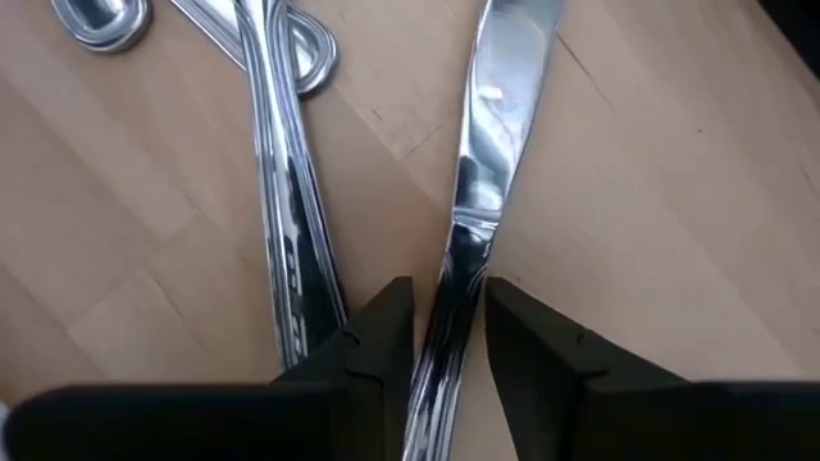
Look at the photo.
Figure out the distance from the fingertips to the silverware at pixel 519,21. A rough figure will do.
~3 in
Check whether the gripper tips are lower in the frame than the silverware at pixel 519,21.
yes
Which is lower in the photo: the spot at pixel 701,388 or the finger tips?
the spot at pixel 701,388
